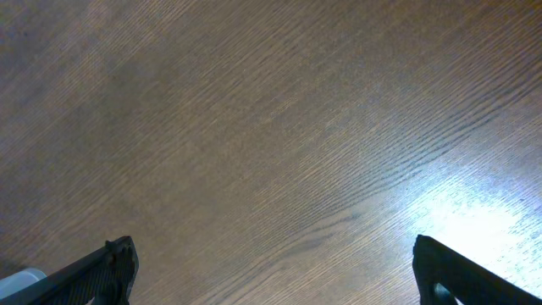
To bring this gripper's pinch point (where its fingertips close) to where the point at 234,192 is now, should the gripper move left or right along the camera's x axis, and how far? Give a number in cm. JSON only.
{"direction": "left", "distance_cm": 3.6}

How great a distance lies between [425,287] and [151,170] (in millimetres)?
273

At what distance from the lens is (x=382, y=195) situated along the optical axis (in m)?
0.279

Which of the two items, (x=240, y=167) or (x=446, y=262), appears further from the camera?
(x=240, y=167)

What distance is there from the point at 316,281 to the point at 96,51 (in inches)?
13.26

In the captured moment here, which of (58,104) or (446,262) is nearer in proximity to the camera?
(446,262)

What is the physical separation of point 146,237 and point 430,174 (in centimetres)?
30.6

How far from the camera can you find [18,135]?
30.1 cm

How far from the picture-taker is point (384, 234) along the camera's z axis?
11.13 inches

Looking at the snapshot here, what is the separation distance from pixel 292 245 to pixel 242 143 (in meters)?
0.120

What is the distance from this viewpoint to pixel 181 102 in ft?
0.935

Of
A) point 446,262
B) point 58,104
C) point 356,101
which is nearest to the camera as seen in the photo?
point 446,262

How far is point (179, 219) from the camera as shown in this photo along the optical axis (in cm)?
29.7

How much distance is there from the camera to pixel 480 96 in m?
0.264

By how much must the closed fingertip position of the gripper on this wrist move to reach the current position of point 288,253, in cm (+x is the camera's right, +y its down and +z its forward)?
(2.1, 7.4, 19.7)

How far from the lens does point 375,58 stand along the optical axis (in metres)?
0.268

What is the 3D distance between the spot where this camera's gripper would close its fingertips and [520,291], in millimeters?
66

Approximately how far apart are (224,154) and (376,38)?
18.9cm

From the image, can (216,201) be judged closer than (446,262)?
No

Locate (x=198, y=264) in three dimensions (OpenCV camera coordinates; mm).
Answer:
(-77, 124, 300)

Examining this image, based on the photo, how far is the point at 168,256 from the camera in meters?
0.301

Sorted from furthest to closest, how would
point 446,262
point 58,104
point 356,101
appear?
point 58,104 → point 356,101 → point 446,262

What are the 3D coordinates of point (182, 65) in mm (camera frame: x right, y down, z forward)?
(-88, -88, 282)

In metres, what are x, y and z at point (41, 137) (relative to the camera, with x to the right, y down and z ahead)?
(-0.250, -0.015, 0.299)

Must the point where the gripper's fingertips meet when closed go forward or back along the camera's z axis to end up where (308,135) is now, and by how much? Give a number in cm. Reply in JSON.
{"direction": "forward", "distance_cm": 18.4}

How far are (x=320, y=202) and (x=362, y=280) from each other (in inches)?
3.74

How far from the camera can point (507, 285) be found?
6.2 centimetres
